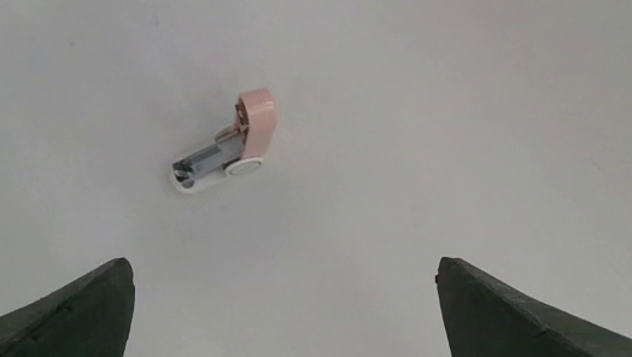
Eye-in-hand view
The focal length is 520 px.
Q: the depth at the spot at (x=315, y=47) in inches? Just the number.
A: 13.5
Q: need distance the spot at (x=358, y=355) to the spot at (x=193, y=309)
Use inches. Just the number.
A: 4.4
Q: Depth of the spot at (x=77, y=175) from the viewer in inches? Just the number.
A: 14.7
